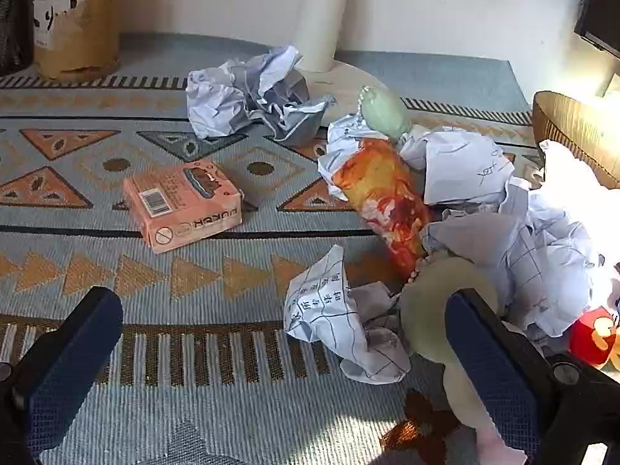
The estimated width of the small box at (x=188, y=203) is 57 millimetres.
